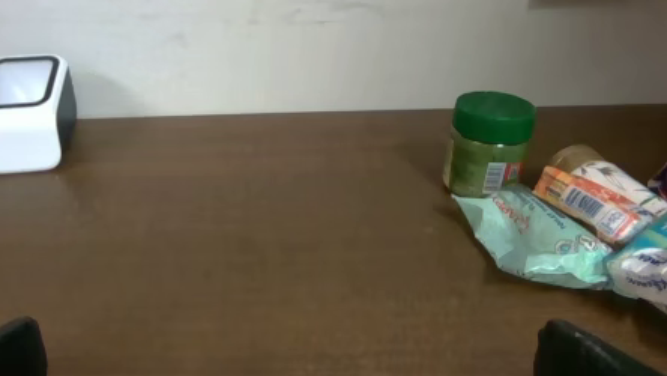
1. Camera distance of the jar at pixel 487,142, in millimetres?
422 mm
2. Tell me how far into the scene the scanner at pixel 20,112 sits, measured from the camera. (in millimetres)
450 mm
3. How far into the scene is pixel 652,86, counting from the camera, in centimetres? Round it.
68 cm
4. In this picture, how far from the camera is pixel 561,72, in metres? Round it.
0.65 m
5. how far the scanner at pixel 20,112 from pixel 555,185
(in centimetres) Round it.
49 cm
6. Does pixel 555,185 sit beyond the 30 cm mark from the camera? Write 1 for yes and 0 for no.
1
